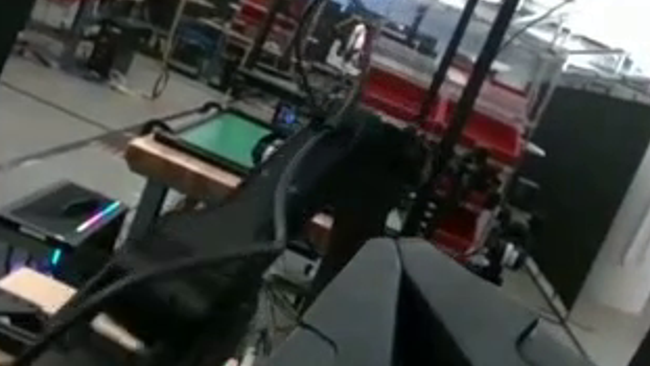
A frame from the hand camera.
Q: From this vantage point, how far off is the spot at (508, 348)?
1) 143 mm 2) 293 mm 3) 602 mm 4) 70 mm
A: 4
Q: Compute the depth of the spot at (646, 164) in camera coordinates.
1) 7801 mm 2) 12778 mm 3) 20930 mm 4) 4763 mm
A: 4
Q: Could you figure out which of the spot at (141, 272) and the spot at (356, 128) is farther away?
1) the spot at (141, 272) 2) the spot at (356, 128)
A: 2
